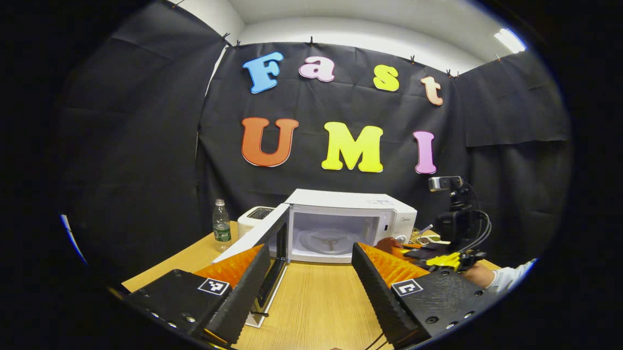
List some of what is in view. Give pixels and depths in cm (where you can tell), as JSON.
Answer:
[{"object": "door", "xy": [281, 238], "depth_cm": 44.5}, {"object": "toaster", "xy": [256, 218]}, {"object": "bottle", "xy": [220, 226], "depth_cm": 48.0}, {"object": "microwave", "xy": [346, 223]}, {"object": "white sleeve", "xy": [511, 276]}]

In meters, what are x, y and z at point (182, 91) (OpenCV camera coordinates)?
(-0.680, -0.486, 0.612)

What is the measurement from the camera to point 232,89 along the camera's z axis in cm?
84.6

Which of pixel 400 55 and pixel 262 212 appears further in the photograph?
pixel 400 55

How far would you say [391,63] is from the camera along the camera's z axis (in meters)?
0.867

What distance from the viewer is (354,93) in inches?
34.78

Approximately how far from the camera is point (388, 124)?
89.0cm

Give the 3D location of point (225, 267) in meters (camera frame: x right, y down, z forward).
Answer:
(-0.060, 0.073, 0.094)

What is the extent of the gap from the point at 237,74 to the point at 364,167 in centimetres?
101.2

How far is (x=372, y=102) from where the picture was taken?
0.885m

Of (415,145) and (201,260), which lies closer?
(201,260)

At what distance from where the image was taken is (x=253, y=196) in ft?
2.827

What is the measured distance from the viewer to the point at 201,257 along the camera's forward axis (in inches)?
16.13

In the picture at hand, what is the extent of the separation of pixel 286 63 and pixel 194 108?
636mm

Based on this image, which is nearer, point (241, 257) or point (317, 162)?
point (241, 257)

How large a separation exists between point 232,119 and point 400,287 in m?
1.014

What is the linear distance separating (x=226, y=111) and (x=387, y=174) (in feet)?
3.221

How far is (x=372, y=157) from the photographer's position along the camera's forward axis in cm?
88.7
